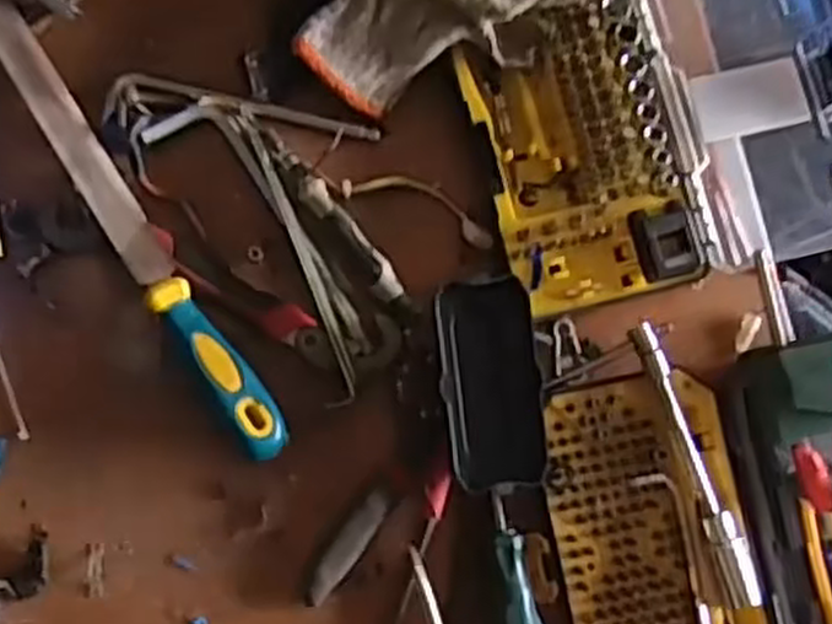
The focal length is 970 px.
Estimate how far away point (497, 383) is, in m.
0.506
